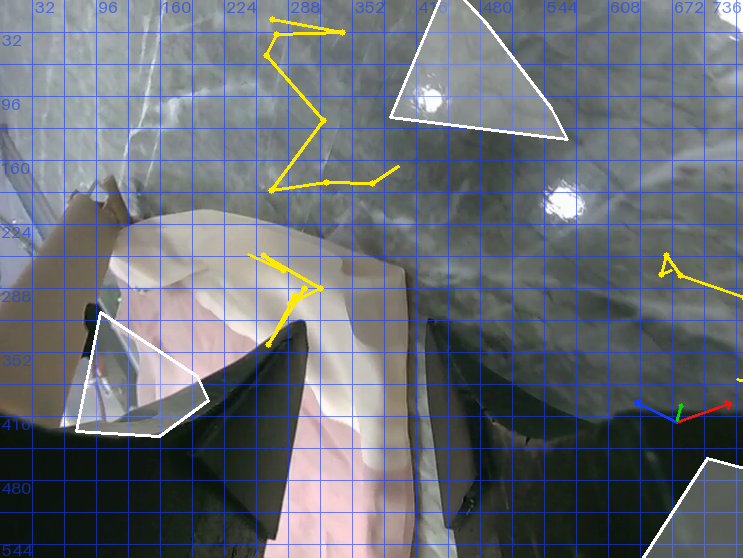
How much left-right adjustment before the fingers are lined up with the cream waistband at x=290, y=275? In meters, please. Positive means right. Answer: -0.032
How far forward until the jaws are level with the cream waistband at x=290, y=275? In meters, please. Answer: 0.041
